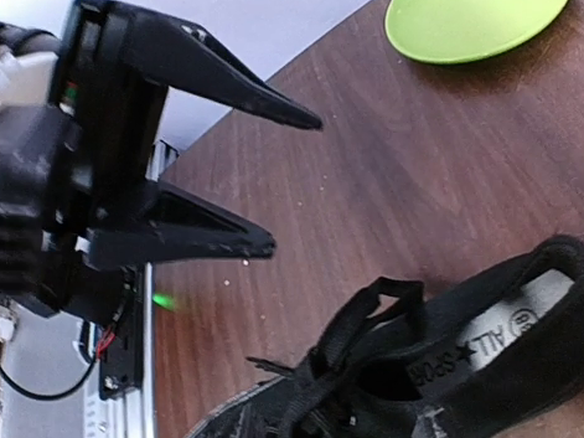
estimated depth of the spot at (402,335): 16.0 centimetres
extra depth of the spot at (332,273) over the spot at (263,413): 6.2 centimetres
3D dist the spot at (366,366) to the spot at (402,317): 3.3 centimetres
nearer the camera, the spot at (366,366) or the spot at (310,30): The spot at (366,366)
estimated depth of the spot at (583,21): 20.2 centimetres
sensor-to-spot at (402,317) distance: 17.0 centimetres
